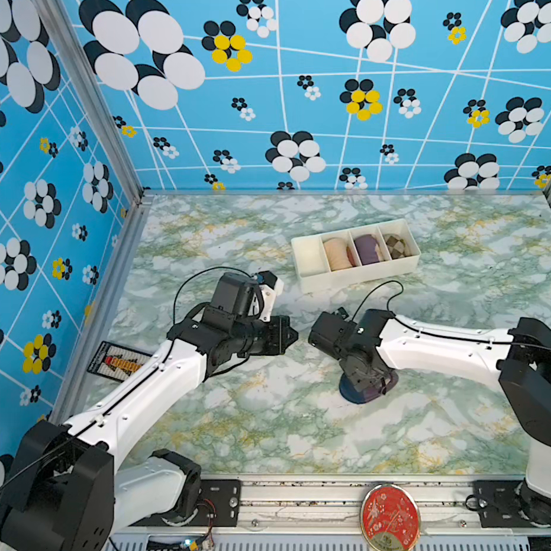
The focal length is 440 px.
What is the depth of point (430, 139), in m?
1.14
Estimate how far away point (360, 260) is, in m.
1.00
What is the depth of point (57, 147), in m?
0.92
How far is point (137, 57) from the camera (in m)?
0.95
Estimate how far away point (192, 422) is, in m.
0.84
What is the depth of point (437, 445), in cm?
81.4
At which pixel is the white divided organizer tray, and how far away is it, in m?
(334, 253), 1.022 m
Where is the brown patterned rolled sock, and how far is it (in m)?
(395, 244), 1.048 m
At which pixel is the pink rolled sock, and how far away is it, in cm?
(339, 257), 101.7 cm
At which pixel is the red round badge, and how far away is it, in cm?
(390, 519), 70.6 cm
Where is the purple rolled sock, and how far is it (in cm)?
(366, 244), 104.8 cm
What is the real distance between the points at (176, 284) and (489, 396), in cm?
73.2
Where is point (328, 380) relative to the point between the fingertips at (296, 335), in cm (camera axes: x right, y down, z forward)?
6.4, 10.5, 5.3
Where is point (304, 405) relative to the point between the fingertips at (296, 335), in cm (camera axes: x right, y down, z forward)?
1.5, 14.4, 2.3
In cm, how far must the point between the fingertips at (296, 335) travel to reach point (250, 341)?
14.7
